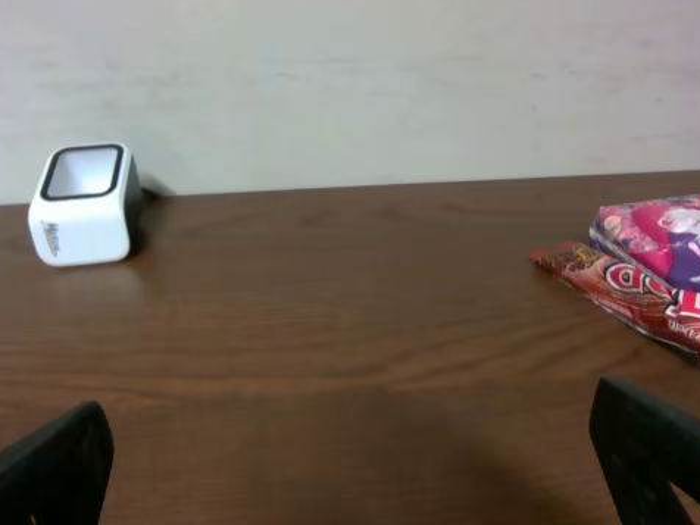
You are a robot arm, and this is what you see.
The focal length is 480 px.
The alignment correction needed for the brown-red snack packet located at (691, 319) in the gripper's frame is 23.4 cm right and 9.6 cm down.
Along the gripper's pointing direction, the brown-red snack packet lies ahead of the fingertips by 19.8 cm.
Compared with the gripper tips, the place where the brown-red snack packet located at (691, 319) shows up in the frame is higher.
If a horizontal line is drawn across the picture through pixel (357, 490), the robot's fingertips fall above it.
